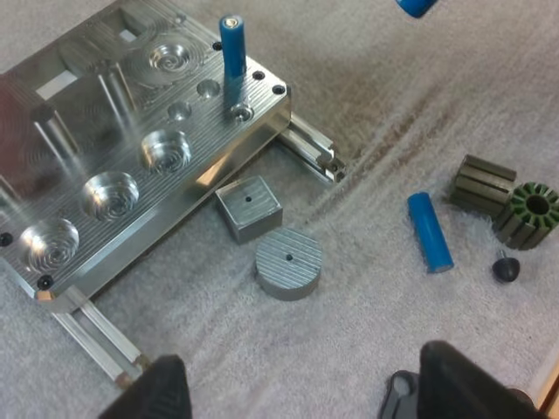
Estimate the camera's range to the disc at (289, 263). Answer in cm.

38.9

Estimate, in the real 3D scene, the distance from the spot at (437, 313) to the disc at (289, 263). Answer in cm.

11.8

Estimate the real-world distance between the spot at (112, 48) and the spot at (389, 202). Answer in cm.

26.4

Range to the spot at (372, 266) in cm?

41.9

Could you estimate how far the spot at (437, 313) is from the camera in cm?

40.2

